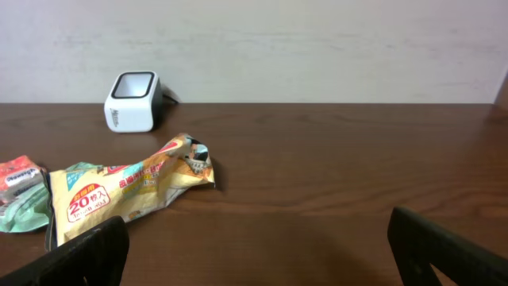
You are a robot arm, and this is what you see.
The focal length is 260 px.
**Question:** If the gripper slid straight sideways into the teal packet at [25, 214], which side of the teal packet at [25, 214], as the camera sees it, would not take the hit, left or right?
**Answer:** left

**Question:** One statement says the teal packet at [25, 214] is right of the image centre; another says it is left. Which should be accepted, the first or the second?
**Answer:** the second

